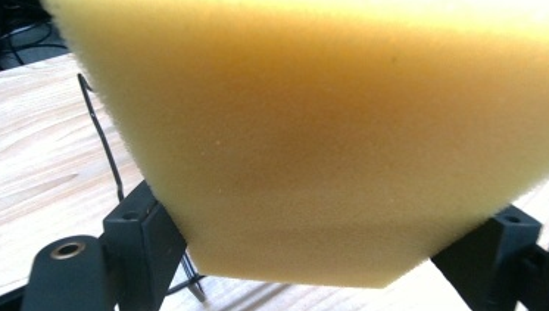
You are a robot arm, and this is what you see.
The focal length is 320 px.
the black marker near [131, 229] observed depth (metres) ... Not visible
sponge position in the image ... [327, 124]
